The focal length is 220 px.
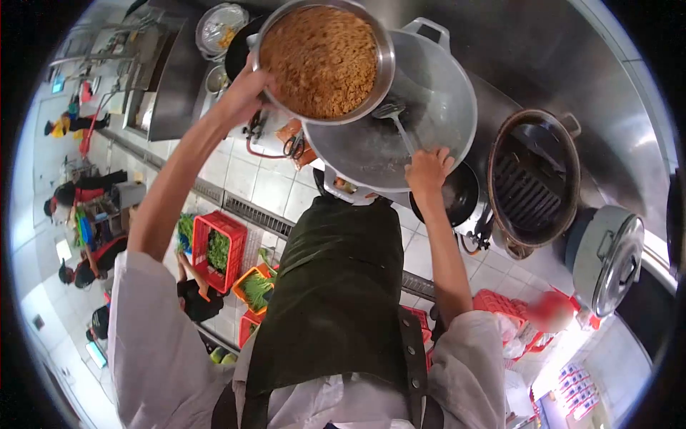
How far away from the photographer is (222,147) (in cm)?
146.1

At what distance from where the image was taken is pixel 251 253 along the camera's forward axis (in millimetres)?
1793

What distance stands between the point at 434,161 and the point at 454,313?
1.019 ft

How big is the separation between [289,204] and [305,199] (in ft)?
0.462

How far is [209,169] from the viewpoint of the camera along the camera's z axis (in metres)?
1.543

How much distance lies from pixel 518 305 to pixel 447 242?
167.1 cm

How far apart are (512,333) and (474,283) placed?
1.836ft

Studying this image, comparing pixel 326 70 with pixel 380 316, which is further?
pixel 326 70

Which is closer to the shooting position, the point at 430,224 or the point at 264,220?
the point at 430,224

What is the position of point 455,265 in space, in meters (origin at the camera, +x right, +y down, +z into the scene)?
(0.204, 0.081, 0.379)

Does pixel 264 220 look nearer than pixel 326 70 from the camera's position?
No

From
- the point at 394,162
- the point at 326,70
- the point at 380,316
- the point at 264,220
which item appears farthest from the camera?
the point at 264,220

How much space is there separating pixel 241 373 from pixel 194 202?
210.1 centimetres

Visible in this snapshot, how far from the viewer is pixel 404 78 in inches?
20.31

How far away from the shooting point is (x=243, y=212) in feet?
5.512

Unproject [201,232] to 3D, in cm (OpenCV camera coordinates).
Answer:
(-128.1, 8.2, 160.9)

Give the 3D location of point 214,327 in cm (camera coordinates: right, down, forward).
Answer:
(-165.8, 129.5, 213.8)

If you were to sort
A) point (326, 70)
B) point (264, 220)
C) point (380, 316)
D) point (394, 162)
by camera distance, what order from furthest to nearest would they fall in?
point (264, 220) > point (394, 162) > point (326, 70) > point (380, 316)

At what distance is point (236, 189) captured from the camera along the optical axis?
161.9 cm

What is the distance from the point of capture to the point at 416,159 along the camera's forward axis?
426mm

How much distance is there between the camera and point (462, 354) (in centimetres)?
25.6

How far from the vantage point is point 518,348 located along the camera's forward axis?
1227 mm

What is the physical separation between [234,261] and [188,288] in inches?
19.81
